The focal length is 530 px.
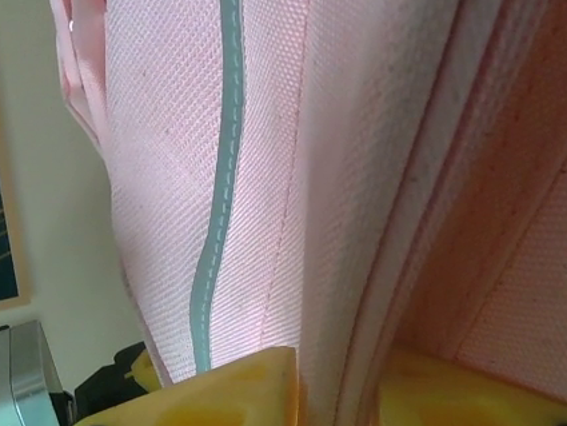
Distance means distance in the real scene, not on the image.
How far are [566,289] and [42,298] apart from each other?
67.4cm

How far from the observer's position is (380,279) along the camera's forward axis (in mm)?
70

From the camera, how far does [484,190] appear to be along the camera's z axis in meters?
0.07

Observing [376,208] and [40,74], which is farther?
[40,74]

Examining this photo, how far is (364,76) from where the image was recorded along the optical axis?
64mm

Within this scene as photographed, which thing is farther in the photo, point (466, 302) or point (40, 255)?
point (40, 255)

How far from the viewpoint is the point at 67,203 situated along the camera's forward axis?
2.167ft

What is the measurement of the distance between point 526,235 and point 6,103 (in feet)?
2.22

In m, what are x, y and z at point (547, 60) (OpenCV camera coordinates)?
(0.031, -0.018, 0.059)

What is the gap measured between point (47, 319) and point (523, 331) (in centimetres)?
67.0

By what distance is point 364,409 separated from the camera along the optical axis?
0.08 meters

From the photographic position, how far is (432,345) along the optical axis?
79 millimetres

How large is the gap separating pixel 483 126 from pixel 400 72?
1.2cm

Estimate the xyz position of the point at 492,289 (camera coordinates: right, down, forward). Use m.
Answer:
(0.030, 0.011, 0.074)

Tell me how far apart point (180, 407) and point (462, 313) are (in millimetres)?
41

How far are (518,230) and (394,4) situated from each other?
0.113ft

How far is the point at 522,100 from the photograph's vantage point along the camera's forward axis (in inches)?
2.44

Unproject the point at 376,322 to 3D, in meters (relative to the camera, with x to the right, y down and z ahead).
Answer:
(0.013, 0.015, 0.072)

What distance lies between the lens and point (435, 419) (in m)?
0.07

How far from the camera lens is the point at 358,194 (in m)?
0.07

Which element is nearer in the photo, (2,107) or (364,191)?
(364,191)
